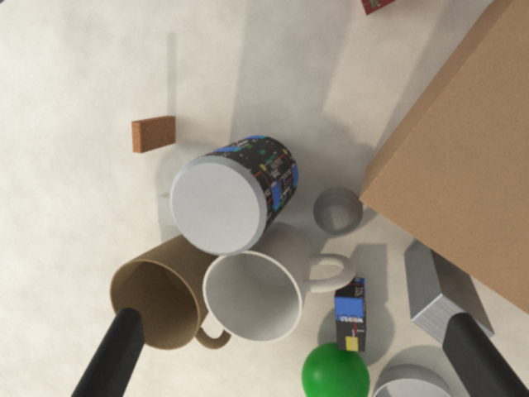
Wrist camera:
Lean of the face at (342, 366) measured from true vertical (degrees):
26 degrees
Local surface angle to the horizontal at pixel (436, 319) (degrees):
0 degrees
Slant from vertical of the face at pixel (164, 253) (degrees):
5 degrees
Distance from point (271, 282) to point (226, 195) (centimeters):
16.3 cm
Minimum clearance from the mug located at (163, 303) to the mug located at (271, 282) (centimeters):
1.0 cm
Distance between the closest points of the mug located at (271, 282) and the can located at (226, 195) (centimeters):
0.5 cm
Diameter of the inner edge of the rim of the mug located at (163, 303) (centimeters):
9.0 cm
